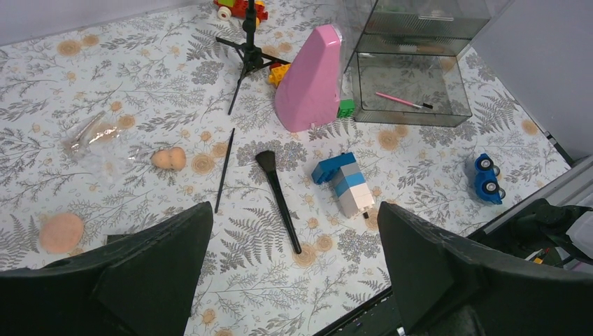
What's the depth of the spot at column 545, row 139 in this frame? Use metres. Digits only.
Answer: 0.687
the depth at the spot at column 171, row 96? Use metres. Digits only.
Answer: 0.573
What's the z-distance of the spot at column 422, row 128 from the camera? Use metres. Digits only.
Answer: 0.641
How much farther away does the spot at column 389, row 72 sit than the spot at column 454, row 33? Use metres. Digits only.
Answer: 0.094
